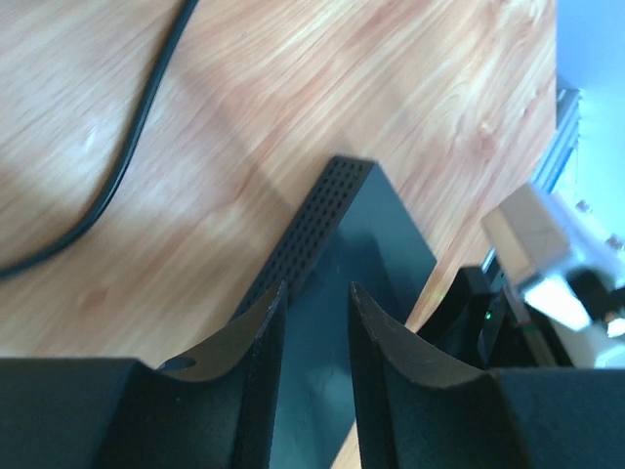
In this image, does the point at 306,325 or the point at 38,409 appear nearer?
the point at 38,409

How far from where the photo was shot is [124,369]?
0.033 meters

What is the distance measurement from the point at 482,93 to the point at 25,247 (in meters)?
0.289

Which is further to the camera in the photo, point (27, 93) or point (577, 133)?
point (577, 133)

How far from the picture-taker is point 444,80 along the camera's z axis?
9.36 inches

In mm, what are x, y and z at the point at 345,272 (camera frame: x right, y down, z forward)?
(12, 15, 169)

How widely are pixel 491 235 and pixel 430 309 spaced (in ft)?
0.594

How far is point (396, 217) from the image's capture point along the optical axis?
7.36 inches

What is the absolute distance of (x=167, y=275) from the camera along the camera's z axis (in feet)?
0.453

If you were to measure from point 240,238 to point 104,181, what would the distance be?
57 millimetres

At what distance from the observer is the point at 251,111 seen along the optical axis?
0.146 meters

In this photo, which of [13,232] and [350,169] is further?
[350,169]

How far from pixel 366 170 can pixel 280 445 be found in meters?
0.127

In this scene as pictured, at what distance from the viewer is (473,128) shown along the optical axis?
0.282 metres

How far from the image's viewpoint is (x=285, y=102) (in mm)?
156

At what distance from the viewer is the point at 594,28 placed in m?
0.393

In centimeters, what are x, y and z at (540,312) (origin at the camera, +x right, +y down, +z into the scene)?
(9.6, 3.2, 16.3)

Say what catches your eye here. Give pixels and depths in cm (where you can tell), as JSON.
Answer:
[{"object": "black cable", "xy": [124, 163]}, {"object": "box", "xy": [376, 244], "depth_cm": 18.0}]
